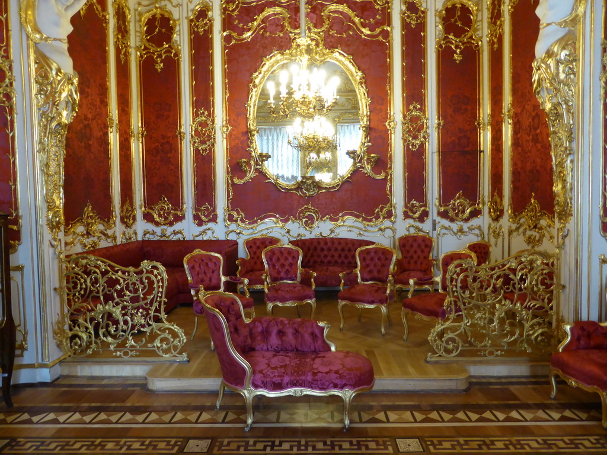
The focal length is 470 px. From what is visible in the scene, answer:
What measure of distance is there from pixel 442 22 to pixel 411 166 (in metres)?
2.23

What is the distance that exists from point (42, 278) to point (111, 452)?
187 centimetres

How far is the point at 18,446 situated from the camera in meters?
3.12

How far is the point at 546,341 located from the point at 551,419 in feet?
3.85

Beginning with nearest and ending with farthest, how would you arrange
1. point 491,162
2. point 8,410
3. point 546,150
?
point 8,410, point 546,150, point 491,162

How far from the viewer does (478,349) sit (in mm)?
4434

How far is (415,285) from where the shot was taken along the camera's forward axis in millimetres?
6543

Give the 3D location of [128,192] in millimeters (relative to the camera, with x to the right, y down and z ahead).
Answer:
(-2704, -544, 7293)

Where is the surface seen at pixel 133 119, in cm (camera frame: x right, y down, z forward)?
(-267, -169, 741)

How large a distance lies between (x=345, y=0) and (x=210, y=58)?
2.29m

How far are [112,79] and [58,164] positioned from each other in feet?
9.51

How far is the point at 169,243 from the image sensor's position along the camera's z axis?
7.34 m

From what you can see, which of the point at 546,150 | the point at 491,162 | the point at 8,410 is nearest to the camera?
the point at 8,410

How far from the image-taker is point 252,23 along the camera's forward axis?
24.2 feet

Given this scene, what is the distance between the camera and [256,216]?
24.7 ft

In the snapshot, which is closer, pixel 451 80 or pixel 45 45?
pixel 45 45

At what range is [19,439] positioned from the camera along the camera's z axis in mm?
3213

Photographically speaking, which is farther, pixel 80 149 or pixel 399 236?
pixel 399 236

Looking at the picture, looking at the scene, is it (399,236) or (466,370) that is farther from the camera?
(399,236)

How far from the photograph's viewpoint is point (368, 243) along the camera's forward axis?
7.17m

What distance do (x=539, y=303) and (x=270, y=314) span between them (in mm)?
2978

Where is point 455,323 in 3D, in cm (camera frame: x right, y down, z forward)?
(145, 91, 452)

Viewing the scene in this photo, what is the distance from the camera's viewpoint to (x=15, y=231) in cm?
412
